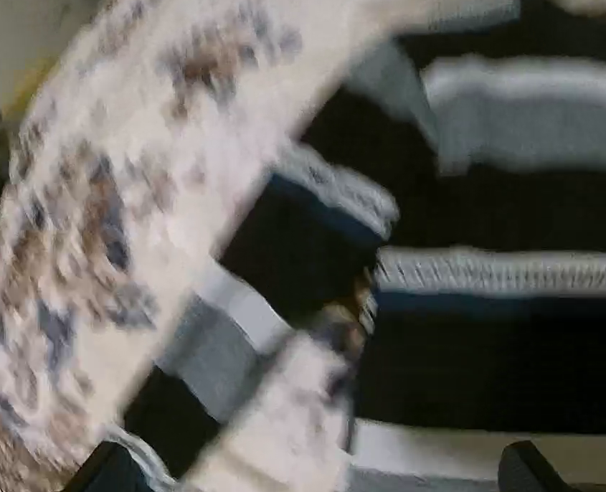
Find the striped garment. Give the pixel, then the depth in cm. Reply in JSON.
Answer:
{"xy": [599, 361], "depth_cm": 22.9}

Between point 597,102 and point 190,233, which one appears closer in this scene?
point 597,102

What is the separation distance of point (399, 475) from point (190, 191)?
0.355 m

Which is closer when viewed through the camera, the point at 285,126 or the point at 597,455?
the point at 597,455

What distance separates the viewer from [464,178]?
1.039ft

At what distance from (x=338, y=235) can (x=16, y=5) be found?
209.6cm

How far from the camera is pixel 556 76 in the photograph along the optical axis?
302 mm

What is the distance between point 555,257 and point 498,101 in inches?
5.38

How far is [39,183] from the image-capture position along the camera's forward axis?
0.710 m

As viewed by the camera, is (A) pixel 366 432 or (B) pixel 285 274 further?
(B) pixel 285 274

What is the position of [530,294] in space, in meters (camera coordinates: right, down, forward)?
(0.152, 0.028, 0.266)

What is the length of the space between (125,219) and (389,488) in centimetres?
42.6

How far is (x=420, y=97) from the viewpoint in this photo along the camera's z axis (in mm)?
351

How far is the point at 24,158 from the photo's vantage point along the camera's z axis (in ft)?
2.665

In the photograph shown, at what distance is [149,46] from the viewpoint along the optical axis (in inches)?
26.68

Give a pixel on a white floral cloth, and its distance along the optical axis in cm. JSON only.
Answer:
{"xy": [82, 258], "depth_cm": 53.6}

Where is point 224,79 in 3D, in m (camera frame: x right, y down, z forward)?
(-0.098, -0.213, 0.525)

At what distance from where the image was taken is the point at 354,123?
362 millimetres

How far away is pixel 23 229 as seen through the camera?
0.681 m
